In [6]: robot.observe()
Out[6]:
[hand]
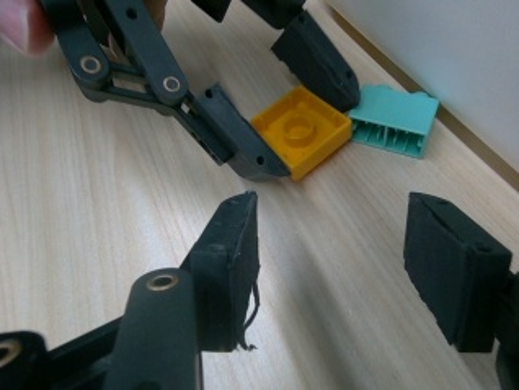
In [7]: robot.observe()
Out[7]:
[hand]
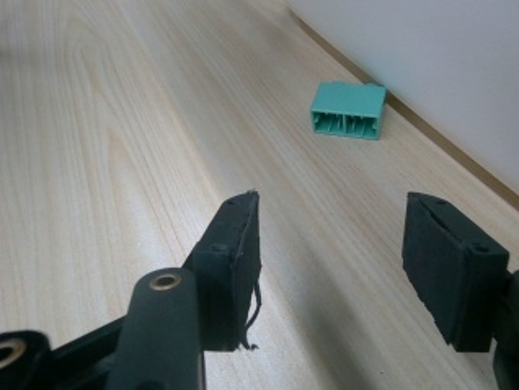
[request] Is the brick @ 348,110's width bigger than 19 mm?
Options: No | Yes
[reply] Yes
